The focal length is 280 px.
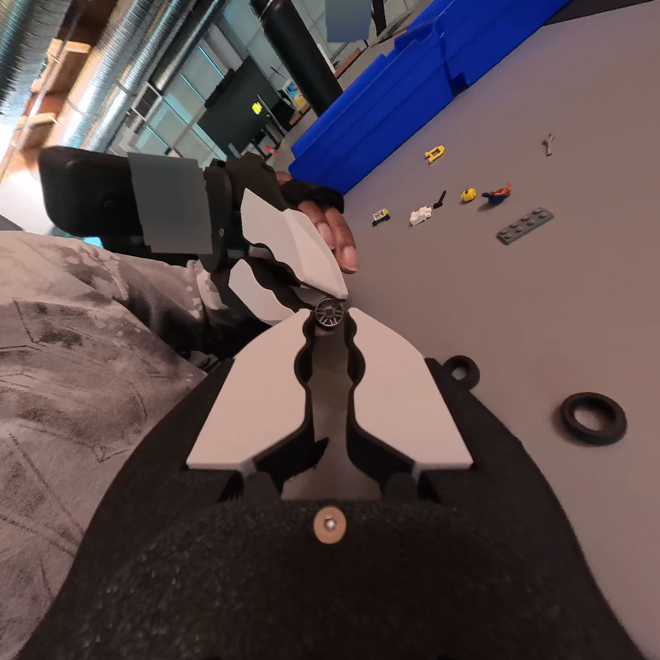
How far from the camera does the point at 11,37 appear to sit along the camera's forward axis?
7.757 feet

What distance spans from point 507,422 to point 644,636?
7.5cm

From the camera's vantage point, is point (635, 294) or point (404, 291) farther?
point (404, 291)

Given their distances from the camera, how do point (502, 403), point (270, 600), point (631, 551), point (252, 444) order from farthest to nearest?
1. point (502, 403)
2. point (631, 551)
3. point (252, 444)
4. point (270, 600)

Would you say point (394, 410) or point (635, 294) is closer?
point (394, 410)

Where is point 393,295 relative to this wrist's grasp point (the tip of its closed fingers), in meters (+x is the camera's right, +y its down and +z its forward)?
(0.060, -0.024, 0.118)

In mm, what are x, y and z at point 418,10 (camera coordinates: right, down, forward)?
(296, -1066, 924)

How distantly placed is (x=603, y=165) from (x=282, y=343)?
0.259 metres

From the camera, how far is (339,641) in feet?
0.124

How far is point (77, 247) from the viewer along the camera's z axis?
31.3cm

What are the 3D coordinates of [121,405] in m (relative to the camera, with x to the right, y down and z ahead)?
(-0.172, 0.062, 0.228)

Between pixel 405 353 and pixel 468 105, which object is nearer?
pixel 405 353

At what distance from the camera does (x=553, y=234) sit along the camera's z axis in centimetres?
18.9

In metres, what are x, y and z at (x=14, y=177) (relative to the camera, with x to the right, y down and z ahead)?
(-4.146, -1.998, 3.636)

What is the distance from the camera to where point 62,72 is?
3611 mm

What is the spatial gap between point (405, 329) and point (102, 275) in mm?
336

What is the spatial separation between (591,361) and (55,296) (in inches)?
16.04

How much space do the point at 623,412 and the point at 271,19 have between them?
0.940 m

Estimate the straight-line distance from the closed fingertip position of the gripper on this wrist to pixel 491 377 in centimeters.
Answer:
10.3

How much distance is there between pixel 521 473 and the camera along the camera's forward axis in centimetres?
6.1

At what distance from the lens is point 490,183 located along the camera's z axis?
0.867ft

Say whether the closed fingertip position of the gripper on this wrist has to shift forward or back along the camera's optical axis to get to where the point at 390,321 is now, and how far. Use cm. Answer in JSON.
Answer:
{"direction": "forward", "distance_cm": 10.1}

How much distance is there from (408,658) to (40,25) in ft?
14.515

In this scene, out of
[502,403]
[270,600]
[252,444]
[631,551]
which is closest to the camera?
[270,600]

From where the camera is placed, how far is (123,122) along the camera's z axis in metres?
4.847

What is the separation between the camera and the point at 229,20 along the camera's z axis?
465.3cm

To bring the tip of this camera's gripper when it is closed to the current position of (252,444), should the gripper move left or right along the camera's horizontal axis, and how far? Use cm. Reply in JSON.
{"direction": "left", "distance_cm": 1.9}
